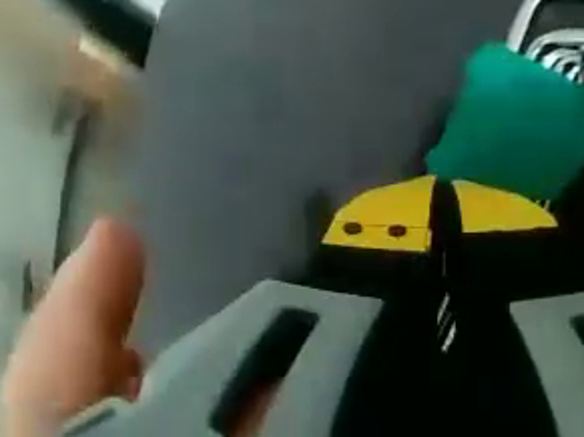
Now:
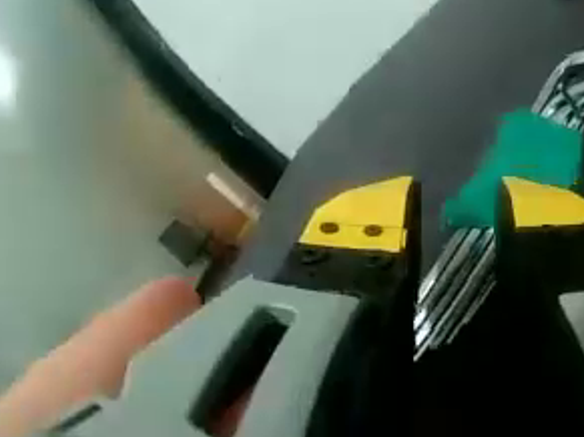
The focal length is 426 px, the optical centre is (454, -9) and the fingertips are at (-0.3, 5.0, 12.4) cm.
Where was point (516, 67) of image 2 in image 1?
out of view
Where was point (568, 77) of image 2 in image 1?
[547, 2]
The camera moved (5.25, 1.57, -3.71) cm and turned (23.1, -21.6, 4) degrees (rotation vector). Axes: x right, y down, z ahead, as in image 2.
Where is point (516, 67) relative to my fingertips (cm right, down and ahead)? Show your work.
Match in image 1: out of view, so can't triangulate
Depth ≈ 21.7 cm
Right of the camera = (x - centre x) × depth / focal length = (516 - 454) × 21.7 / 426 = 3.2 cm
Down from the camera = (y - centre y) × depth / focal length = (67 - (-9)) × 21.7 / 426 = 3.9 cm
Offset = (right, down, depth) - fingertips = (3.2, 3.9, 21.7) - (-0.3, 5.0, 12.4) = (3.5, -1.1, 9.3) cm
If I closed now, would that point be between the fingertips? no
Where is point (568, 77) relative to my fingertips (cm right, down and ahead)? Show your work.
Match in image 1: (547, 2)
Lens distortion: small
Without the rotation = (547, 2) rotated by (-23.1, 21.6, -4) degrees = (773, 193)
Shift in x = 773 - 568 = 205 px
Pixels from centre = 773 - 454 = 319 px
Depth = (focal length × move right - pixels from centre × move ahead) / shift = (426 × 5.25 - 319 × (-3.71)) / 205 = (2236.5 - (-1183.49)) / 205 = 3419.99 / 205 = 16.7 cm
Right of the camera ≈ 4.7 cm
Down from the camera ≈ 3.5 cm
Offset = (right, down, depth) - fingertips = (4.7, 3.5, 16.7) - (-0.3, 5.0, 12.4) = (5.0, -1.5, 4.3) cm
If I closed now, would that point be between the fingertips? no
